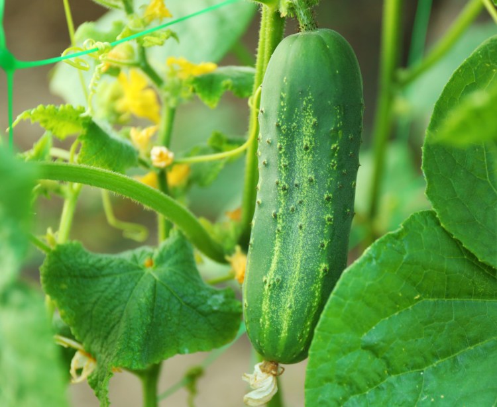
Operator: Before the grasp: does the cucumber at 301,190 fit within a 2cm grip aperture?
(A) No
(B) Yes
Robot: (A)
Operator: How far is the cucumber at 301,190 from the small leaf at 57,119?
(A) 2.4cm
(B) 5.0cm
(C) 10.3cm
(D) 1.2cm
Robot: (C)
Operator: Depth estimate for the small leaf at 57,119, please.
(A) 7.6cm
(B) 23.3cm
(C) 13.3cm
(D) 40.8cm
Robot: (D)
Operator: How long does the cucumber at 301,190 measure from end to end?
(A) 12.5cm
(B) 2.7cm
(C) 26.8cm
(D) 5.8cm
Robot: (A)
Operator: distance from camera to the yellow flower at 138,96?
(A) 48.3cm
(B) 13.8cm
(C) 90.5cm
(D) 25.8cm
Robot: (A)
